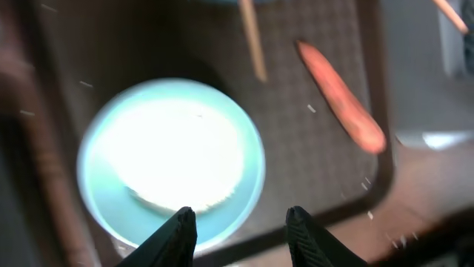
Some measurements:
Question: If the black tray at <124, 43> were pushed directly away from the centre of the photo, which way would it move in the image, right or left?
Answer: left

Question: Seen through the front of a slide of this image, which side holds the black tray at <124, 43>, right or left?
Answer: left

